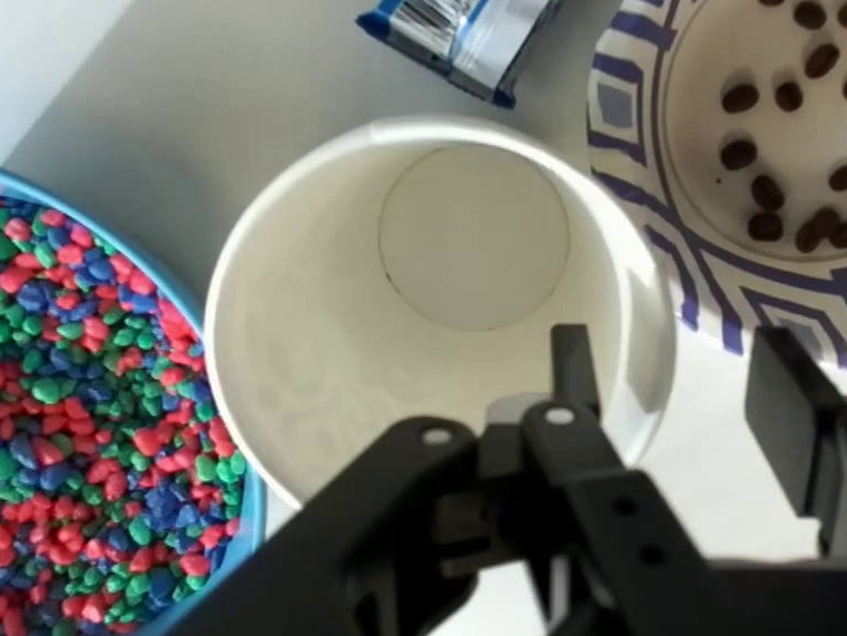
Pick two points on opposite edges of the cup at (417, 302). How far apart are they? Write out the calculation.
True size: about 8.5 cm
Endpoints: (205, 330), (657, 272)
Apparent size = sqrt((657 - 205)^2 + (330 - 272)^2) = 456 px
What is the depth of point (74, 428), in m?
0.24
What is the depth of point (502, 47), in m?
0.23
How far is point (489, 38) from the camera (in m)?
0.23
